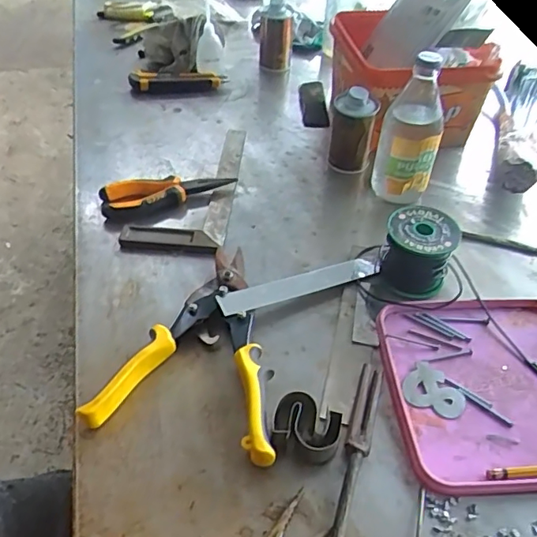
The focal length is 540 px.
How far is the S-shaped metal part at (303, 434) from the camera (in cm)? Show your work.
Opposite edges: (273, 416), (339, 440)
Real size ≈ 5.6 cm
Apparent size = √((339 - 273)² + (440 - 416)²) = 70 px
Depth = focal length × real size / apparent size = 540 × 5.6 / 70 = 43.2 cm
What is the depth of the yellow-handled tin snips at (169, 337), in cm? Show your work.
Opposite edges: (242, 252), (242, 446)
Real size ≈ 17.8 cm
Apparent size = 446 - 252 = 194 px
Depth = focal length × real size / apparent size = 540 × 17.8 / 194 = 49.5 cm
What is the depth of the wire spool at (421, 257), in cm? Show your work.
Opposite edges: (420, 205), (420, 298)
Real size ≈ 9.5 cm
Apparent size = 298 - 205 = 93 px
Depth = focal length × real size / apparent size = 540 × 9.5 / 93 = 55.2 cm
